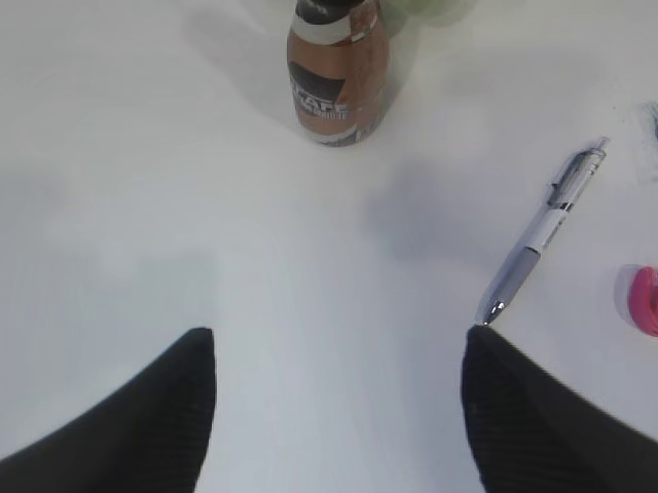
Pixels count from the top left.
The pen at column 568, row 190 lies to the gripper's right.
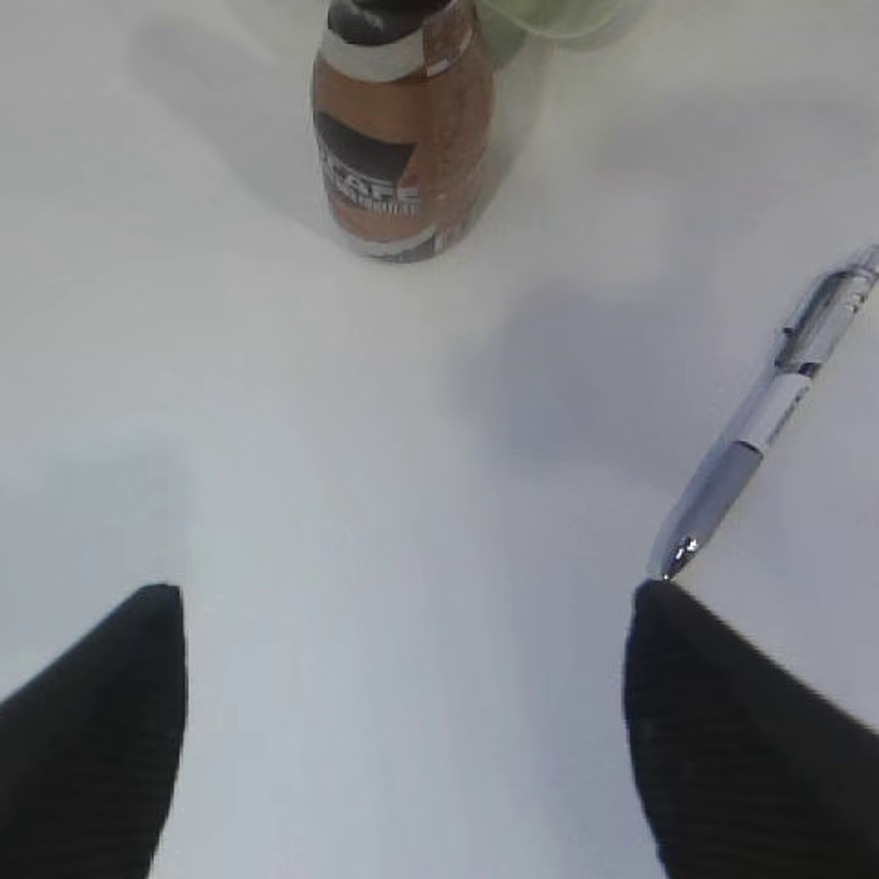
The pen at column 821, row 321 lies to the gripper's right.
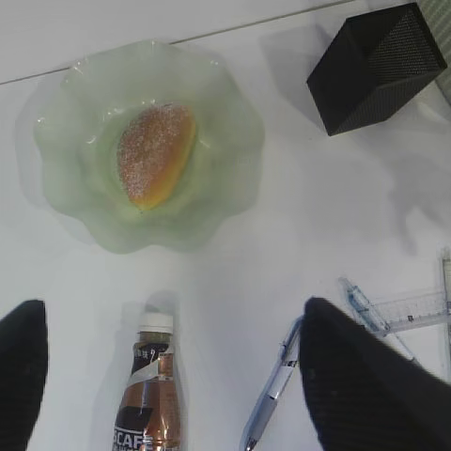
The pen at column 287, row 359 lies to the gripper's right.
